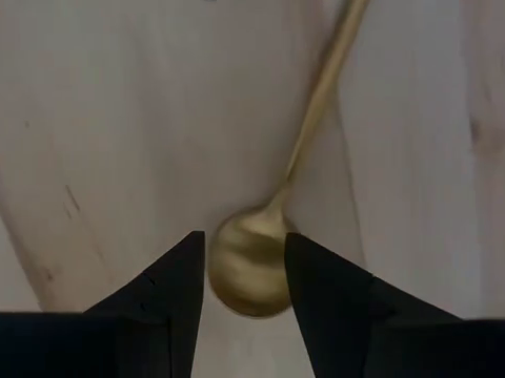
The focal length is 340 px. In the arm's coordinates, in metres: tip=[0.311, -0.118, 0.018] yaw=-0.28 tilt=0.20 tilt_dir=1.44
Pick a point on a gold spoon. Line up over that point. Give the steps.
Gold spoon: pixel (250, 267)
Spot straight below the gripper: (247, 234)
Gap right in the picture ≈ 0.001 m
Gap up in the picture ≈ -0.012 m
Picture right, in the arm's axes = (cos(yaw), sin(yaw)) = (cos(-0.28), sin(-0.28)) = (0.961, -0.276)
Picture up, in the arm's axes = (-sin(yaw), cos(yaw)) = (0.276, 0.961)
Move = gap right × picture right + gap up × picture up = 0.001 × (0.961, -0.276) + (-0.012) × (0.276, 0.961) = (-0.002, -0.012) m
New position = tip + move = (0.311, -0.118) + (-0.002, -0.012) = (0.309, -0.130) m
Length of the move = √((-0.002)² + (-0.012)²) = 0.012 m
Lined up before moving (within 0.02 m)? 0.012 < 0.02, so yes
